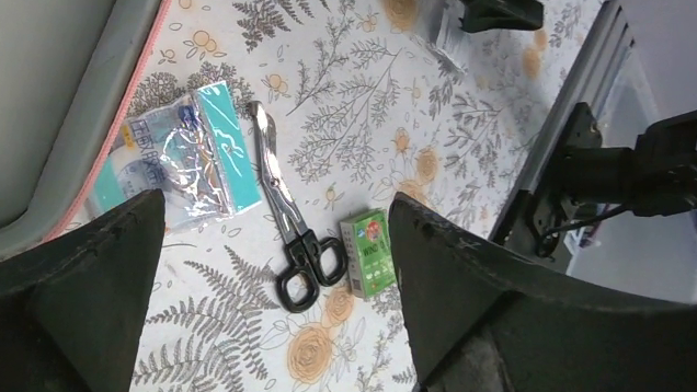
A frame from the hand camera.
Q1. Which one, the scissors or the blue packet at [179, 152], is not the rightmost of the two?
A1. the blue packet

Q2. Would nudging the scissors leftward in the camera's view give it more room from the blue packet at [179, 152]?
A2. no

